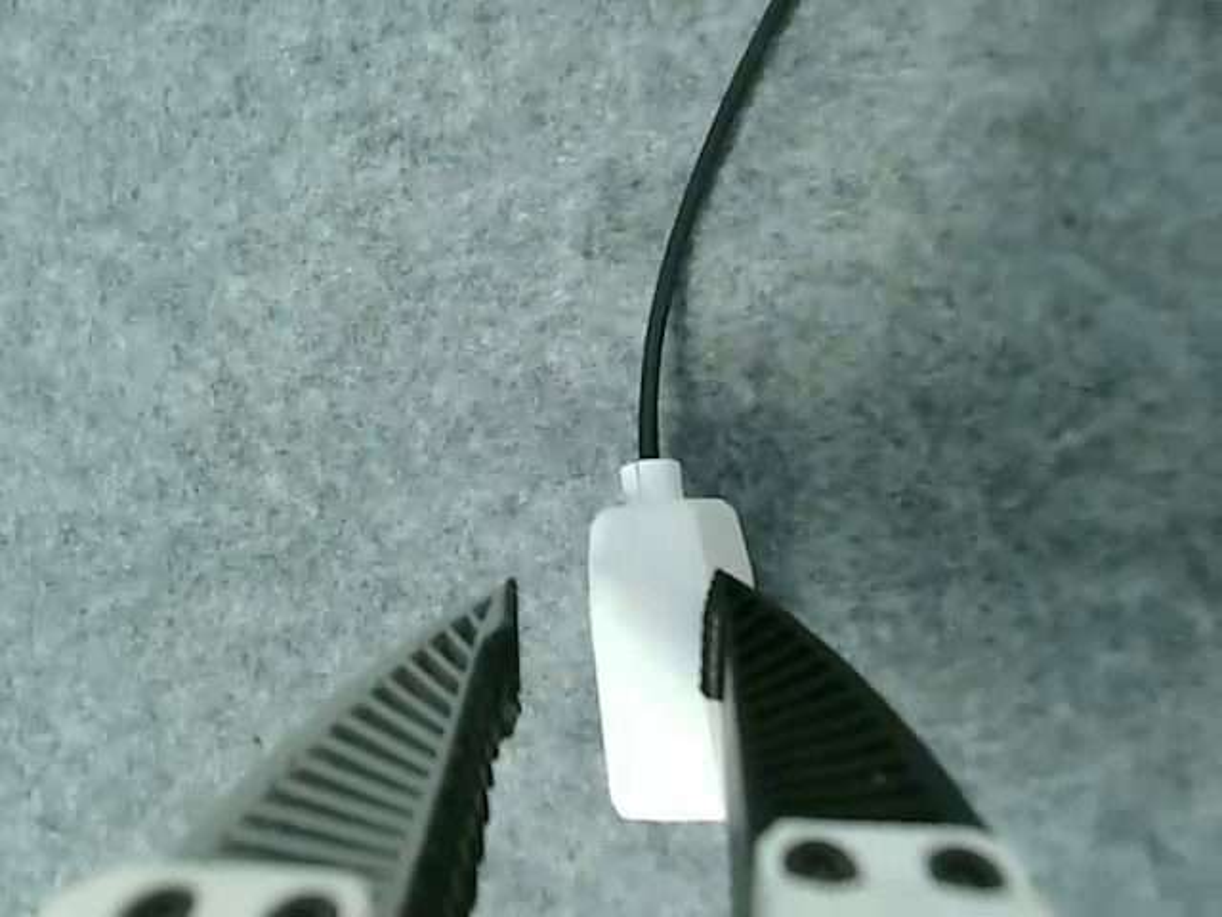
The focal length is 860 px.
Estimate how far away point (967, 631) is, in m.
0.148
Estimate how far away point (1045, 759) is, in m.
0.144
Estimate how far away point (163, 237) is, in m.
0.212
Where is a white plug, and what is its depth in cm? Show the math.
Position in the image: (659, 545)
Edge pixels: (671, 461), (671, 820)
Span in the image = 820 - 461 = 359 px
Real span ~ 5.8 cm
Depth = focal length * real span / span in the image = 860 * 5.8 / 359 = 13.9 cm
